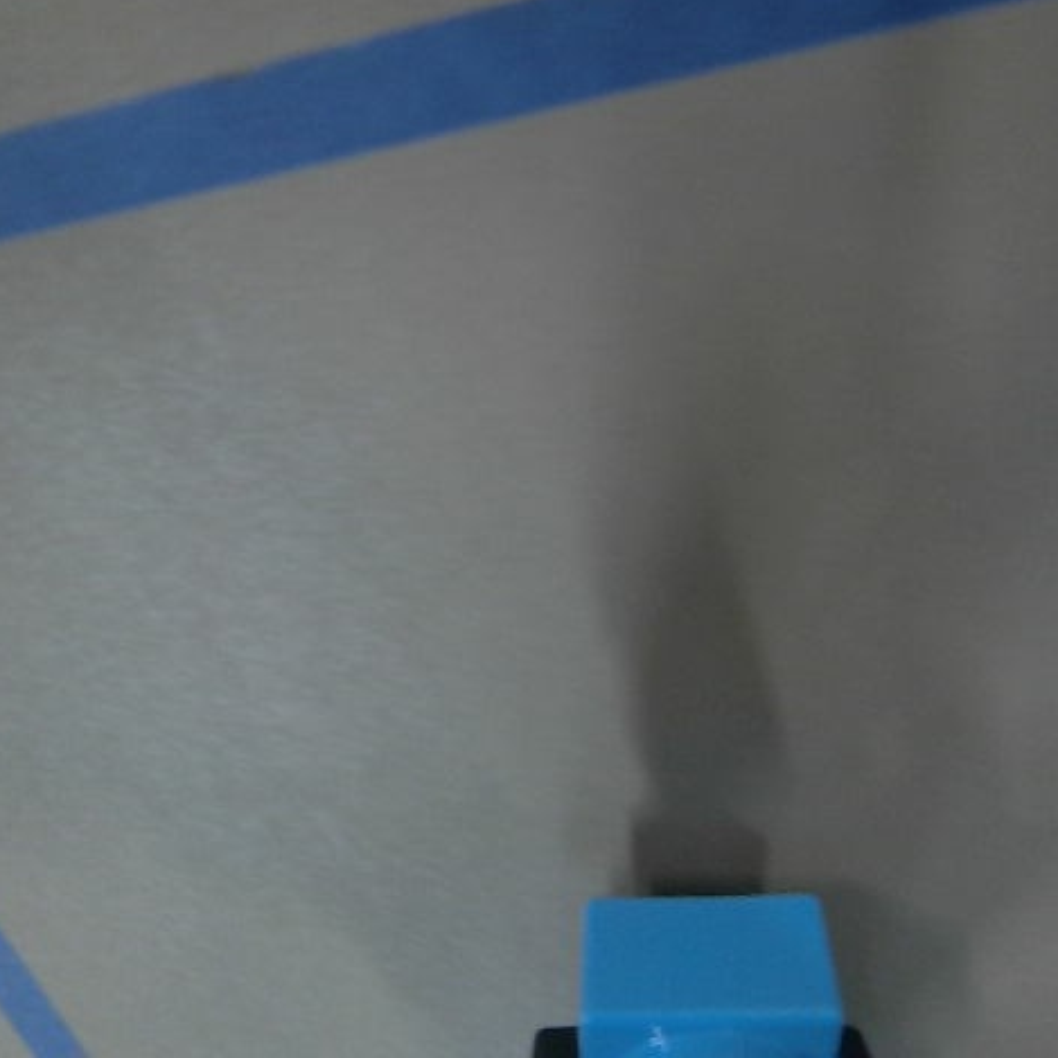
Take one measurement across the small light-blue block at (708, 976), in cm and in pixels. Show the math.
Actual span ≈ 3.2 cm
Edges: (583, 976), (833, 976)
Span in the image = 833 - 583 = 250 px
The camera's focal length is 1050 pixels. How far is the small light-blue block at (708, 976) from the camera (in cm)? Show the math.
Distance = focal length × actual span / span in the image = 1050 × 3.2 / 250 = 13.4 cm
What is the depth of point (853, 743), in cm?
14.7
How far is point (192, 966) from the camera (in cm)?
17.9
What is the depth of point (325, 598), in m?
0.142
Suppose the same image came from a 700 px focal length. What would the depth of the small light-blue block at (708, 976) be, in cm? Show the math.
Distance = focal length × actual span / span in the image = 700 × 3.2 / 250 = 9.0 cm
